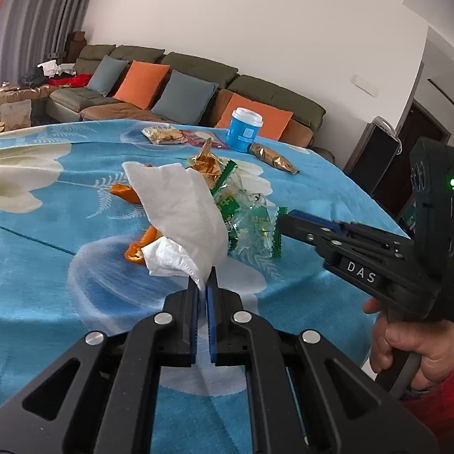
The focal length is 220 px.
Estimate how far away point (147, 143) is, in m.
0.312
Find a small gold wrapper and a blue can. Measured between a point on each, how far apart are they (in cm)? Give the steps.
Small gold wrapper: pixel (269, 156), depth ≈ 39.2 cm
Blue can: pixel (245, 122), depth ≈ 36.5 cm
Offset across the image ≈ 7.4 cm
Depth offset = 39.2 − 36.5 = 2.7 cm
Total distance = √(offset across the image² + depth offset²) = √(7.4² + 2.7²) = 7.9 cm
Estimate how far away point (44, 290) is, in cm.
11.2
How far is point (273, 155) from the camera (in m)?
0.391
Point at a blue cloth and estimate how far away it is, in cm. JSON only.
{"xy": [20, 236], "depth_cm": 13.3}
